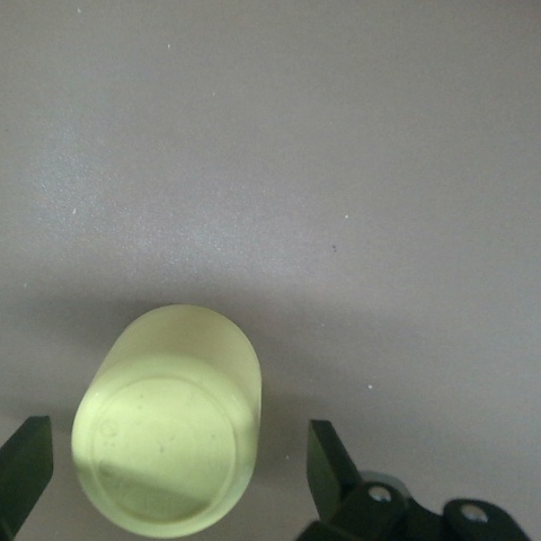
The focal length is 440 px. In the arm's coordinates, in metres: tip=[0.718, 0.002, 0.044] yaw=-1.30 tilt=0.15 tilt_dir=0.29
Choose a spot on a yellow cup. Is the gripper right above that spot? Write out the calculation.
Yellow cup: pixel (169, 422)
Going straight down, the gripper lands at: (183, 431)
Offset right in the image ≈ -0.002 m
Offset up in the image ≈ 0.016 m
Image right, in the arm's axes = (cos(yaw), sin(yaw)) = (cos(-1.30), sin(-1.30)) = (0.267, -0.964)
Image up, in the arm's axes = (-sin(yaw), cos(yaw)) = (0.964, 0.267)
Move = offset right × image right + offset up × image up = -0.002 × (0.267, -0.964) + 0.016 × (0.964, 0.267) = (0.015, 0.006) m
Goal = tip + move = (0.718, 0.002) + (0.015, 0.006) = (0.733, 0.008) m
Length of the move = √(0.015² + 0.006²) = 0.016 m
Lined up (within 0.02 m)? 0.016 < 0.02, so yes
